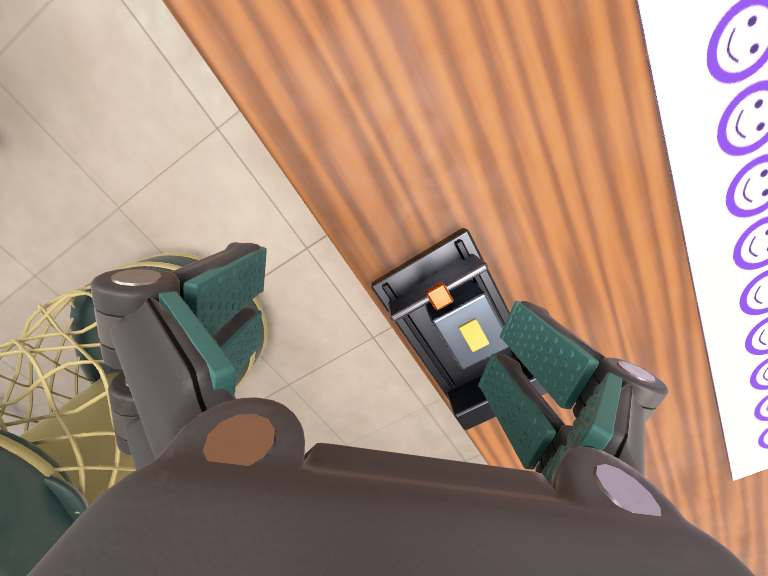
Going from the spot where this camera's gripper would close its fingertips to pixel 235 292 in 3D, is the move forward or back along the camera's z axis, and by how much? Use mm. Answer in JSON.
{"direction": "back", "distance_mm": 36}

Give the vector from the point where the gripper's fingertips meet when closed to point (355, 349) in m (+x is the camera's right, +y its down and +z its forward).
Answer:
(-0.122, 0.246, 1.026)

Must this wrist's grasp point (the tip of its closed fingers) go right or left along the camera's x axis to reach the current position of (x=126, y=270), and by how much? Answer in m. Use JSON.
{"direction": "left", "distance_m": 0.063}

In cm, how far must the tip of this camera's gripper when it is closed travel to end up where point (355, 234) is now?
13.4

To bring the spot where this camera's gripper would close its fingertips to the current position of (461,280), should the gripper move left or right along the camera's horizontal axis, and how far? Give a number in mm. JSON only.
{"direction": "right", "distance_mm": 60}

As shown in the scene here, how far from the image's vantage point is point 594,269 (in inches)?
10.30

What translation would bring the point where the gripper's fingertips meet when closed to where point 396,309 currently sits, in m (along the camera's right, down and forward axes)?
(0.010, 0.001, 0.097)

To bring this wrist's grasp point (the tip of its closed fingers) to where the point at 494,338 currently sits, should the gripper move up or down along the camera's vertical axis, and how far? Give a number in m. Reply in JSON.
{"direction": "down", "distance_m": 0.026}

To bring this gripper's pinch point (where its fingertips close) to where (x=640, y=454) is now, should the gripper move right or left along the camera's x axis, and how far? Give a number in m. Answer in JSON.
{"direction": "right", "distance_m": 0.054}

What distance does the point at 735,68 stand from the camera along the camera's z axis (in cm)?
20.3

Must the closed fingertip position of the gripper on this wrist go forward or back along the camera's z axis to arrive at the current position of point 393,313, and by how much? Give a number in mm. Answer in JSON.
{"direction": "forward", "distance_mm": 94}

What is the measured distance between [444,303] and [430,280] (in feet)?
0.111

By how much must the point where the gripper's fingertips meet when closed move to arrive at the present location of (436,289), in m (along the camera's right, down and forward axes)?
(0.039, -0.016, 0.075)

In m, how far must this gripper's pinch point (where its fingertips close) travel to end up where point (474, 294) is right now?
0.118

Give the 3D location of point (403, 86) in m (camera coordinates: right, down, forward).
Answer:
(0.015, -0.152, 0.203)

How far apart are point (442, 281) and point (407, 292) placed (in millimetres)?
35

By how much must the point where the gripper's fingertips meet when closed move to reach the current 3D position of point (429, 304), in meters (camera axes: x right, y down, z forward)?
(0.041, -0.002, 0.120)

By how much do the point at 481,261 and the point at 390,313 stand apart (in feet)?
0.274

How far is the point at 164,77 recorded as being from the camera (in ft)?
2.604

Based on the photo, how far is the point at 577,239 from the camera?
25.0 centimetres
